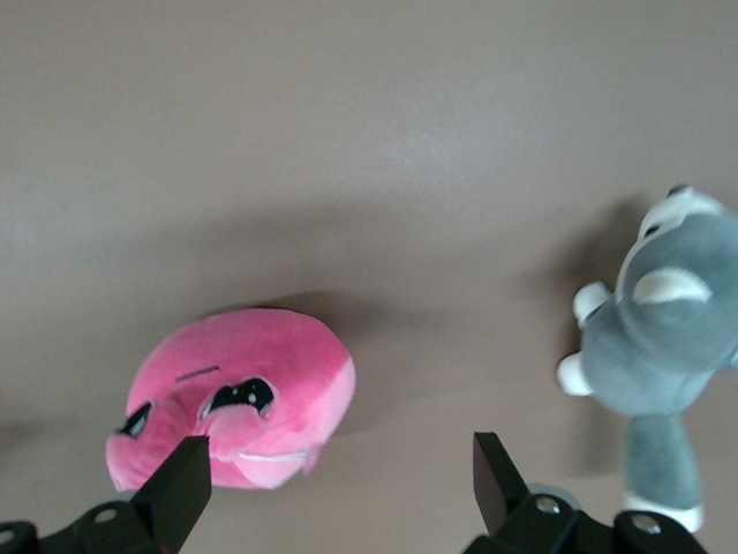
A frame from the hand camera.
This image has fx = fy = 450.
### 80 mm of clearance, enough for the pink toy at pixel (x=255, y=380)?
No

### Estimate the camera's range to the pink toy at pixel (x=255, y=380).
Approximately 29.2 cm.

